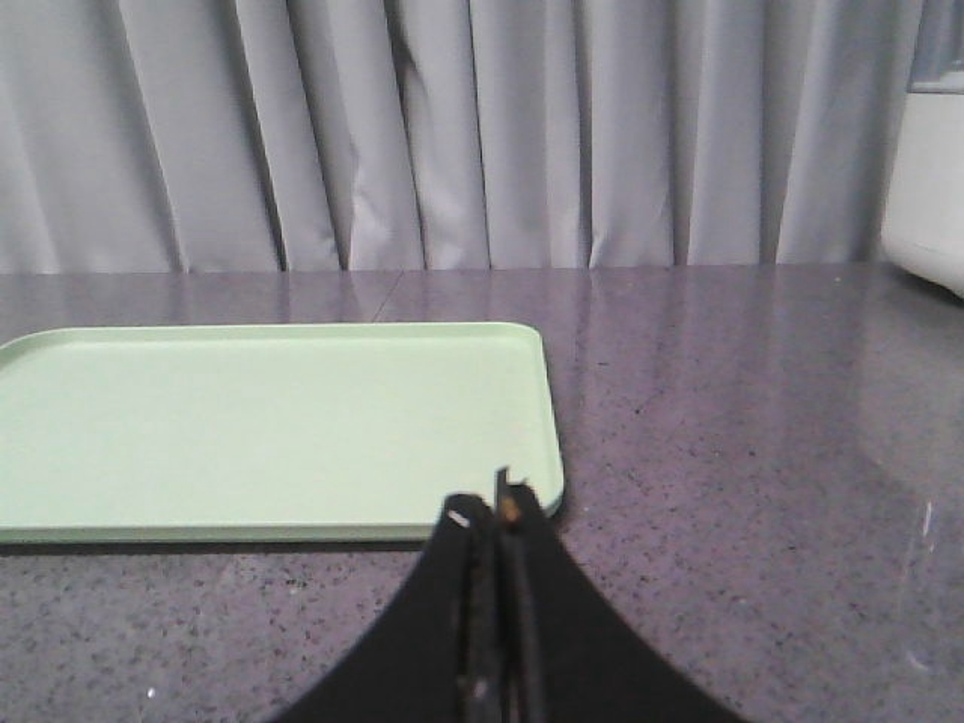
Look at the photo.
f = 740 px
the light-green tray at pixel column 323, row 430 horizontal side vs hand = Left.
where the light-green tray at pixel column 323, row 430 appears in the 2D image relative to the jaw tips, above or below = Above.
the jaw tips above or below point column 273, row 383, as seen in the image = Below.
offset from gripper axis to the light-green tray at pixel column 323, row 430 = Left: 89 millimeters, down: 116 millimeters.
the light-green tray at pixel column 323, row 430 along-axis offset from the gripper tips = 265 millimeters.
